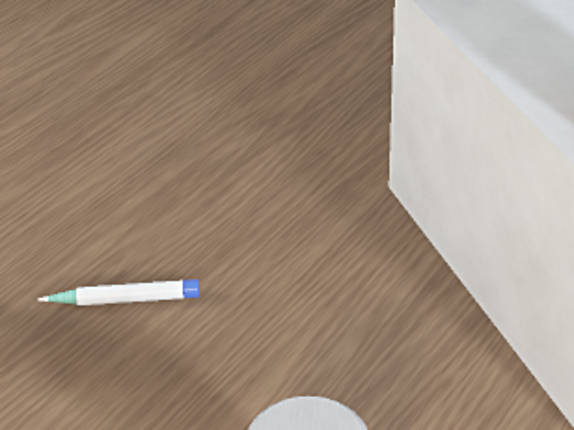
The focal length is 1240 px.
Q1. Which is closer to the camera if you compare the surface at (224, 105) and the surface at (509, 337)?
A1. the surface at (509, 337)

Q2. Check: the surface at (505, 241) nearer than 1100 millimetres to camera?
A2. yes

Q3. Is the marker at (127, 293) farther from the camera than the surface at (77, 15), or is it the other way around?
A3. the surface at (77, 15)

Q4. Estimate the distance between the camera and the surface at (500, 313). Measure in mm.
A4. 949 millimetres

Q5. Distance of the surface at (440, 138) from the lens in mm?
A5. 971 millimetres

Q6. Tell me how far it is between the surface at (77, 15) and the marker at (127, 293). Measure in mm.
A6. 478 millimetres

